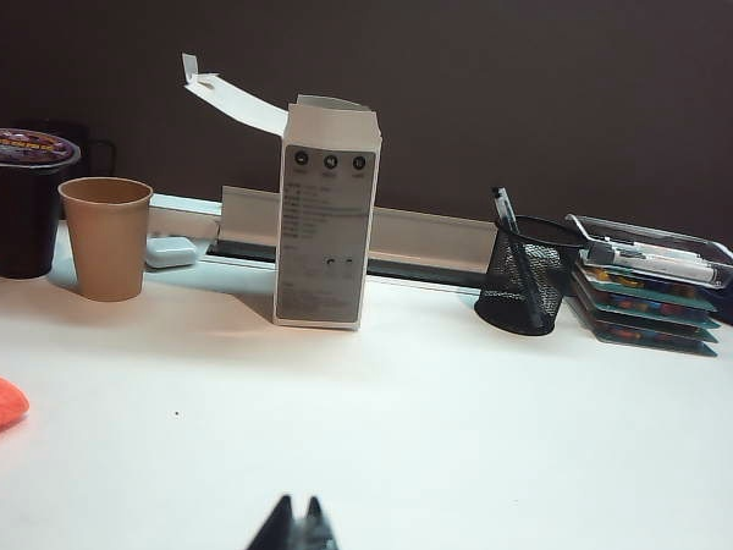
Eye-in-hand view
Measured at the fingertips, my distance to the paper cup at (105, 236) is 42 centimetres.
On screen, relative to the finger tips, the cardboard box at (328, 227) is higher.
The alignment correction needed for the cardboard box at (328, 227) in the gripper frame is 1 centimetre left and 9 centimetres down.
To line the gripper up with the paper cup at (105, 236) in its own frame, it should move 20 centimetres left and 10 centimetres down.
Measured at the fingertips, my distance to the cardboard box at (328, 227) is 37 centimetres.
